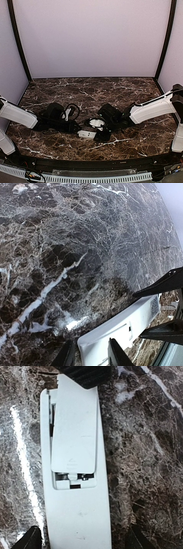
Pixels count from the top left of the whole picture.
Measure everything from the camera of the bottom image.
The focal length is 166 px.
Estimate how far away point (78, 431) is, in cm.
8.9
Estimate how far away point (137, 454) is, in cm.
10.7
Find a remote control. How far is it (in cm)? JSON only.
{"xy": [78, 523], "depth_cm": 8.3}
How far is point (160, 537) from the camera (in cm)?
9.8
